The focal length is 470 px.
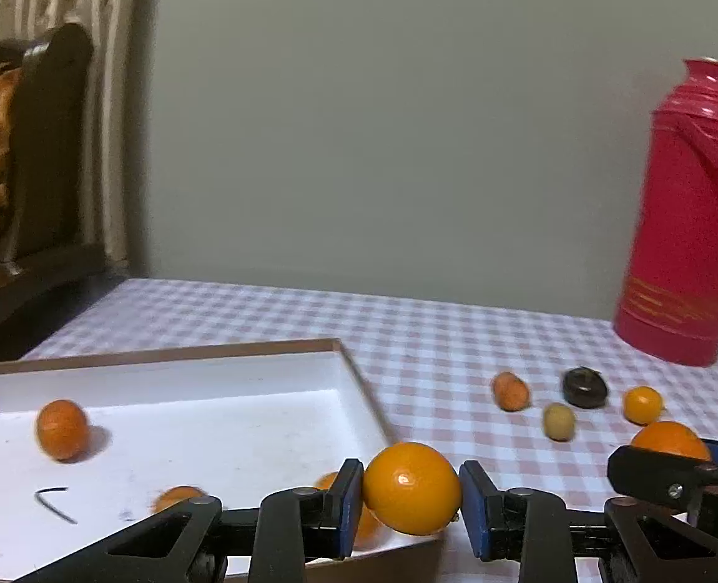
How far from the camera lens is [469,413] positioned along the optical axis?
349mm

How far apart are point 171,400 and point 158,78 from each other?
0.517 m

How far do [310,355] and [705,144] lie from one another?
0.443 m

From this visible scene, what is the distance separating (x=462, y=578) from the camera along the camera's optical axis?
196 mm

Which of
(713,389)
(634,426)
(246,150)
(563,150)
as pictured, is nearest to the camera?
(634,426)

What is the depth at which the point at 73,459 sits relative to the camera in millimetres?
262

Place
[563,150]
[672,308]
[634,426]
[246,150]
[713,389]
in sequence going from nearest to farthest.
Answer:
[634,426] → [713,389] → [672,308] → [563,150] → [246,150]

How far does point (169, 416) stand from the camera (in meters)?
0.320

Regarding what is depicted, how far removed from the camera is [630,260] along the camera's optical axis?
0.510 meters

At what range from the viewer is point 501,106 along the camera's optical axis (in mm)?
544

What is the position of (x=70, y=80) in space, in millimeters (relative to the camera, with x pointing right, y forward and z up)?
(-421, 531, 317)

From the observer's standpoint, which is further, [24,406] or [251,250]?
[251,250]

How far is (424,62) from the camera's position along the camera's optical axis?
21.49 inches

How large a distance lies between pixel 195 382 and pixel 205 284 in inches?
12.17

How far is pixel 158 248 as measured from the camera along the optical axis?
68.7 cm

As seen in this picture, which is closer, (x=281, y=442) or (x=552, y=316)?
(x=281, y=442)

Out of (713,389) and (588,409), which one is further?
(713,389)

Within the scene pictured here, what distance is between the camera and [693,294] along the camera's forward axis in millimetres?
423

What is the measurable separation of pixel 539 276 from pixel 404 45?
1.174 feet

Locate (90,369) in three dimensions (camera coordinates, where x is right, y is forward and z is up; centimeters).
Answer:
(-20.8, 31.3, -5.2)

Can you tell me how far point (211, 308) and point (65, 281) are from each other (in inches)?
8.70

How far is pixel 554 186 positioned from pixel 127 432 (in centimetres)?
54.8

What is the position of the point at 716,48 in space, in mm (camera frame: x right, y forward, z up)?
(479, 447, 372)
